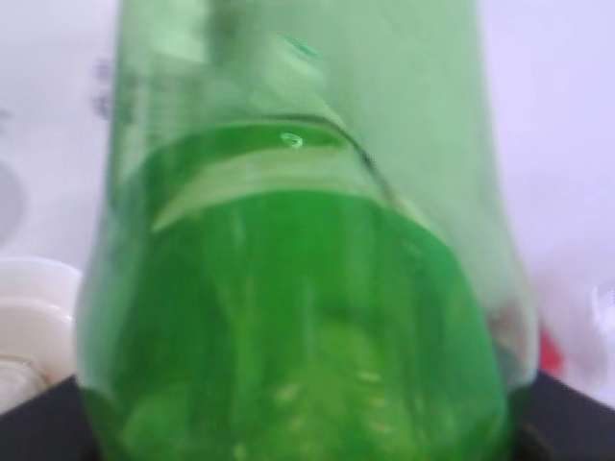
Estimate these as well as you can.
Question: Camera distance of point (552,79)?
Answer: About 14.2 in

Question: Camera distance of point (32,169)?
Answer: About 13.8 in

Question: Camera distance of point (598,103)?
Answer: About 14.0 in

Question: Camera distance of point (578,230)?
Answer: About 14.9 in

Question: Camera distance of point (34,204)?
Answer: About 13.6 in

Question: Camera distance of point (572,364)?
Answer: About 15.7 in

